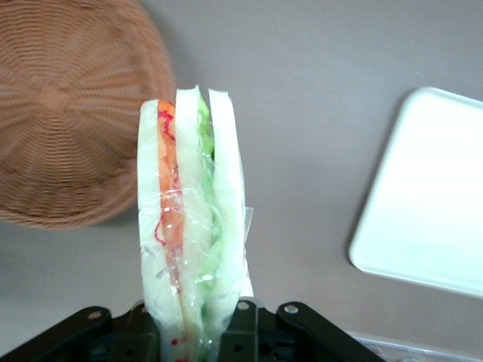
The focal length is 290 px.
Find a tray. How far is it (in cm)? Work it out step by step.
Location: (422, 196)
Edges: (413, 282), (455, 94)
Apparent size = sqrt((455 - 413)**2 + (282 - 94)**2) = 193 px
Physical size ~ 27.4 cm
Depth = focal length * physical size / apparent size = 290 * 27.4 / 193 = 41.2 cm
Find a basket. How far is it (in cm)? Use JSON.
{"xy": [68, 114], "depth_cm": 34.9}
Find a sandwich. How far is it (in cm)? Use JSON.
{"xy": [189, 227], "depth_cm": 11.2}
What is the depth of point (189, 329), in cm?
10.2
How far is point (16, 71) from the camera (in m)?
0.334
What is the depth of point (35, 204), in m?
0.354
